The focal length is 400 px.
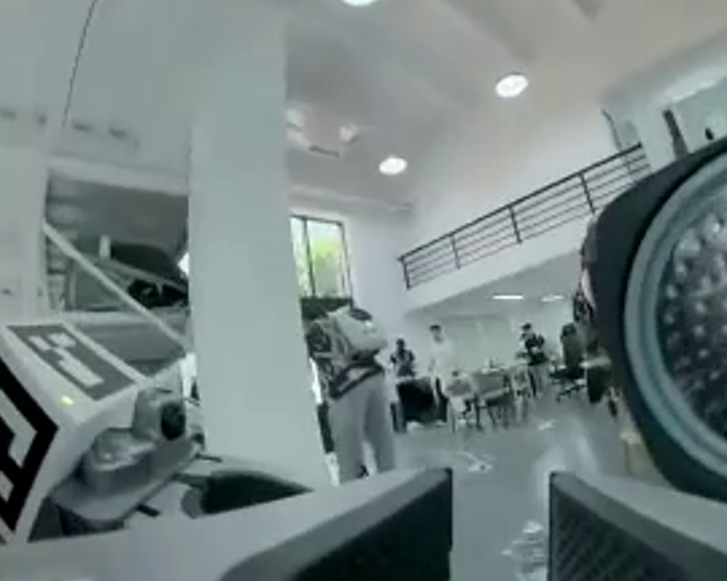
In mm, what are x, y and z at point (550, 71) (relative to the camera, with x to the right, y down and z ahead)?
(2975, -3807, 5857)

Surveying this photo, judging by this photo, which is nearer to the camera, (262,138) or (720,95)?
(262,138)

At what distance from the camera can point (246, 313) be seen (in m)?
1.146

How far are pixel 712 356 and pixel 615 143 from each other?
6.609 m

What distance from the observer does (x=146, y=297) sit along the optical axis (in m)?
1.227

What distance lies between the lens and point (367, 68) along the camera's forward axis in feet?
19.839

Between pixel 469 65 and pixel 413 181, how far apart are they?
2.495 metres

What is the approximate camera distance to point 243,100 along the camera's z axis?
51.34 inches

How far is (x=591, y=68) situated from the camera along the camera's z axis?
17.523 feet

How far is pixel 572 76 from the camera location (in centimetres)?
559.4

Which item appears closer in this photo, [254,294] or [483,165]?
[254,294]

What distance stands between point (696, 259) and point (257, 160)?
1.265 metres

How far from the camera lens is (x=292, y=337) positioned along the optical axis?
46.47 inches

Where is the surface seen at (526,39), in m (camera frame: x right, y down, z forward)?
(2.467, -4.262, 5.711)

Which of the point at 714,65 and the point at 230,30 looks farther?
the point at 714,65

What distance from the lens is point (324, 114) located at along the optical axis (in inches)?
270.03

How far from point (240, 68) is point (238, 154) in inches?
13.55

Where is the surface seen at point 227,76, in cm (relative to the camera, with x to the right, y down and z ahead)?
(-48.0, -68.6, 129.7)

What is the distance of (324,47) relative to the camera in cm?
556.7

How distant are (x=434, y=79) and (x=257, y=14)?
580.5 cm

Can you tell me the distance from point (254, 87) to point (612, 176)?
228.45 inches

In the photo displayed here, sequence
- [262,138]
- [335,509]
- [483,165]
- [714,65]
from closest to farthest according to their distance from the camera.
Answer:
[335,509] → [262,138] → [714,65] → [483,165]

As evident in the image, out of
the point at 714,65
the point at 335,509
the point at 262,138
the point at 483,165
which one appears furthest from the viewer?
the point at 483,165
